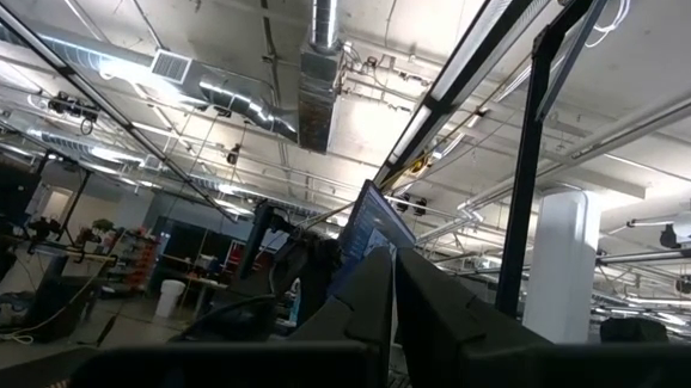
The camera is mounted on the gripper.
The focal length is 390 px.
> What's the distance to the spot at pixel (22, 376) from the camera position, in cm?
261.7 cm
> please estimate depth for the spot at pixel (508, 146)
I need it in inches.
124.1 in
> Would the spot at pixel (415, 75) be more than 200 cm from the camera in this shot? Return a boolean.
true
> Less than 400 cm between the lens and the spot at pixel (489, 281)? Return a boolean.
false
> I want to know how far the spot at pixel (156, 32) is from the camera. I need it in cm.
327.5 cm
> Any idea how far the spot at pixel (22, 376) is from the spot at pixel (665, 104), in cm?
431.1 cm
